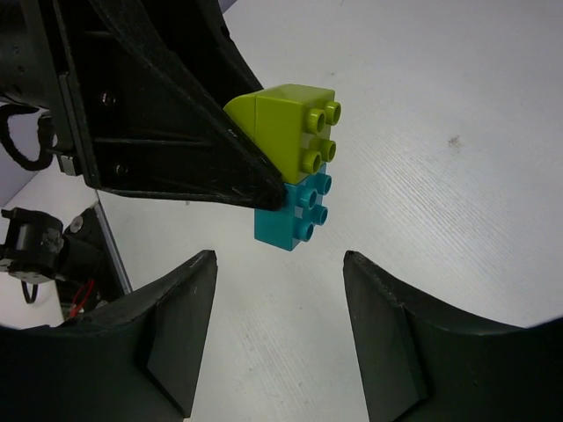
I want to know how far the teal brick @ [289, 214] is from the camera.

5.6 in

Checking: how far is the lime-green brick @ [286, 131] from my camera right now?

5.0 in

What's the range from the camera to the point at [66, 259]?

18.7 in

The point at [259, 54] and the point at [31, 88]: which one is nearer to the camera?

the point at [31, 88]

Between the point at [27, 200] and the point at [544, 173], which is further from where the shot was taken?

the point at [27, 200]

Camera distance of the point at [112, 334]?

2.5 in

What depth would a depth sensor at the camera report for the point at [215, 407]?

15.1 in

